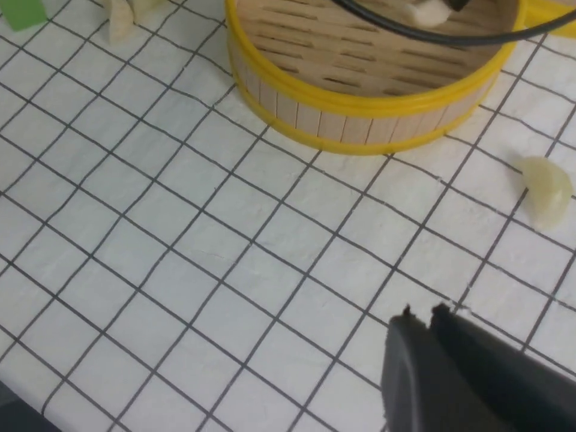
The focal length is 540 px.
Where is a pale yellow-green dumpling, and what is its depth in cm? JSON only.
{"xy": [548, 180], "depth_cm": 38.9}
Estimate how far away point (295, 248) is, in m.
0.41
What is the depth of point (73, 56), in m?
0.50
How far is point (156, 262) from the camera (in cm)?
41.5
